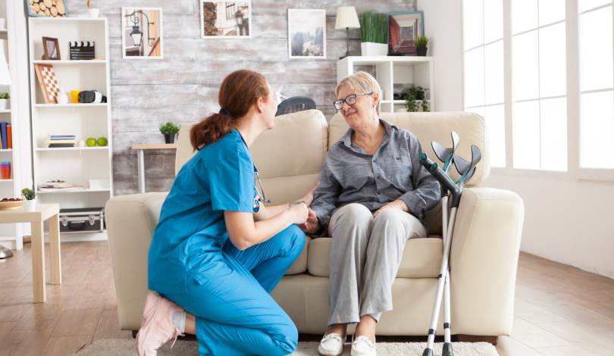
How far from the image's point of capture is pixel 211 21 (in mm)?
4742

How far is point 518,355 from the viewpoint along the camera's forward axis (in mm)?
1748

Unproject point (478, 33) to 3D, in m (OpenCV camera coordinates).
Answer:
(1.41, -1.18, 4.05)

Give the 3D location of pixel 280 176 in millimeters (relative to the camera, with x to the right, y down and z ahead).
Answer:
(-134, -9, 2465)

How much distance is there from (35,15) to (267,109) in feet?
12.1

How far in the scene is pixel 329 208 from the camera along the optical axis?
2.12 m

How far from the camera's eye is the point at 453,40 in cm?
438

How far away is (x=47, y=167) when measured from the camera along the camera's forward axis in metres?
4.56

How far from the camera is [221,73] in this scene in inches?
188

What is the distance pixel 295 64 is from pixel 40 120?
95.5 inches

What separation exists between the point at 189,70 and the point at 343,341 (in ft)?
12.0

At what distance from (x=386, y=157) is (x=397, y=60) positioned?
286 cm

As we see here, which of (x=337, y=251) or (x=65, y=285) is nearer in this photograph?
(x=337, y=251)

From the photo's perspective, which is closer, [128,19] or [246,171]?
[246,171]

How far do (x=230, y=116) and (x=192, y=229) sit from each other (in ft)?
1.26

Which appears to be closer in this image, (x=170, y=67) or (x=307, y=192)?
(x=307, y=192)

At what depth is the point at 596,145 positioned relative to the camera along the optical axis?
286 centimetres

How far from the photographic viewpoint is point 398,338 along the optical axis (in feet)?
6.33

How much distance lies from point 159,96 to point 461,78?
9.13 feet

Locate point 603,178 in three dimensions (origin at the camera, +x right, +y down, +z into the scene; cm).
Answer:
(165, 0, 275)

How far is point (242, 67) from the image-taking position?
4.84m

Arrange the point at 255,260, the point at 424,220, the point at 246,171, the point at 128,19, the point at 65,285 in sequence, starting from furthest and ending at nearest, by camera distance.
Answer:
the point at 128,19, the point at 65,285, the point at 424,220, the point at 255,260, the point at 246,171

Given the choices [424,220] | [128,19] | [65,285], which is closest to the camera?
[424,220]
